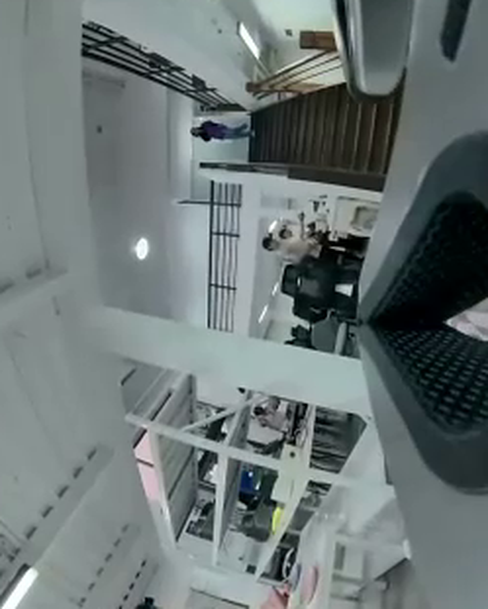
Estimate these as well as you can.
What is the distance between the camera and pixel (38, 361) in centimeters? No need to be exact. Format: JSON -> {"result_cm": 181}
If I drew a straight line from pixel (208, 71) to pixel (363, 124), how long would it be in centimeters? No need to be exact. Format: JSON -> {"result_cm": 214}
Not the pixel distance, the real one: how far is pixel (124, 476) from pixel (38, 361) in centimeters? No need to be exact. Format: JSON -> {"result_cm": 204}
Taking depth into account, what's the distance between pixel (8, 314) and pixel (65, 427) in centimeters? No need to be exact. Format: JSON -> {"result_cm": 135}
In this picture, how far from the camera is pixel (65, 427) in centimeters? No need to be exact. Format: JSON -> {"result_cm": 215}
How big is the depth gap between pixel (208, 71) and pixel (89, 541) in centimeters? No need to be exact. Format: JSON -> {"result_cm": 90}
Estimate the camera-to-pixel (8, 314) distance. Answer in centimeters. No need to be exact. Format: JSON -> {"result_cm": 132}
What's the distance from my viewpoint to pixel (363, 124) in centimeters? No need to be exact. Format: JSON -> {"result_cm": 321}
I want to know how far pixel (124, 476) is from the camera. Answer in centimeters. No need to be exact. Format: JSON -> {"result_cm": 300}
